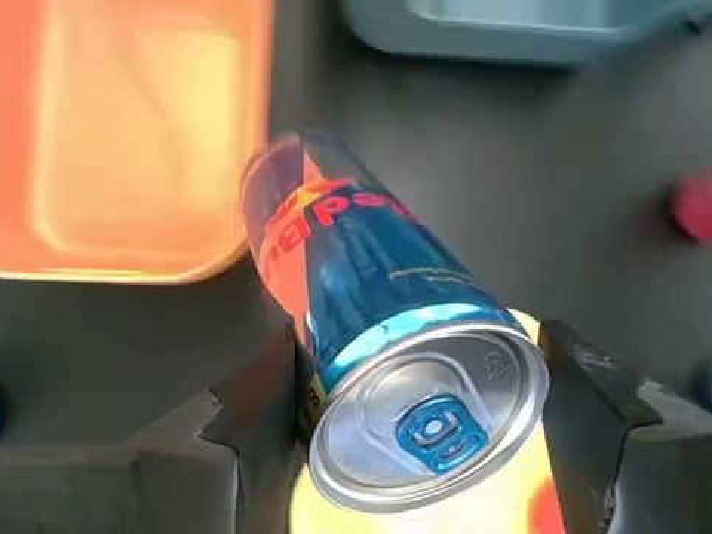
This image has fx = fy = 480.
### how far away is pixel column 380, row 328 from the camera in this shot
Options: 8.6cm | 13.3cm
8.6cm

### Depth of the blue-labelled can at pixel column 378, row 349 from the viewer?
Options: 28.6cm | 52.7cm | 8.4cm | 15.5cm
8.4cm

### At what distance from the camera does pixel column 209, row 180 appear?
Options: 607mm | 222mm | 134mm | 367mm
367mm

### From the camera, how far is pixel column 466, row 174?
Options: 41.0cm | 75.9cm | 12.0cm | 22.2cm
41.0cm

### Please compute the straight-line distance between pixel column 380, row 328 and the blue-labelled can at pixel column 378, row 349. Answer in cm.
0.4cm

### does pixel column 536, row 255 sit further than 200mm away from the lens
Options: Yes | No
Yes

